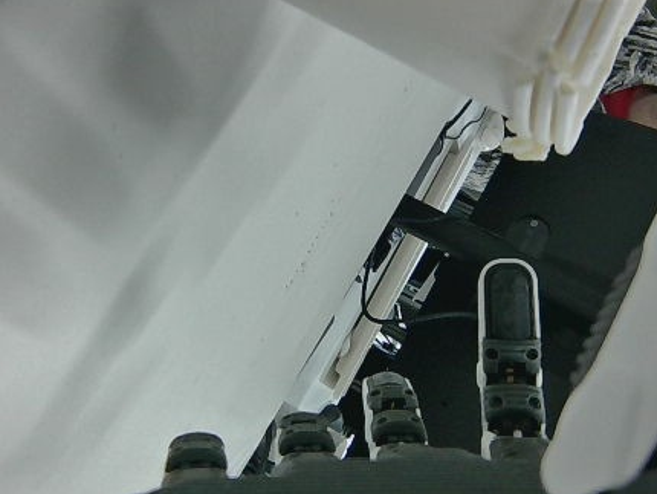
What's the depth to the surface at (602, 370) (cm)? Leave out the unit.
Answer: 8.4
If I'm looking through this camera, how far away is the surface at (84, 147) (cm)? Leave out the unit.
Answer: 18.3
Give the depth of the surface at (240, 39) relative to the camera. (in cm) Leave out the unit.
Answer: 21.7
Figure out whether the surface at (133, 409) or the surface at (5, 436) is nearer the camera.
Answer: surface at (5, 436)
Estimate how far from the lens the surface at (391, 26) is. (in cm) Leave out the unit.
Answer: 16.9
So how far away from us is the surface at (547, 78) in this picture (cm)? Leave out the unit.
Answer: 15.2
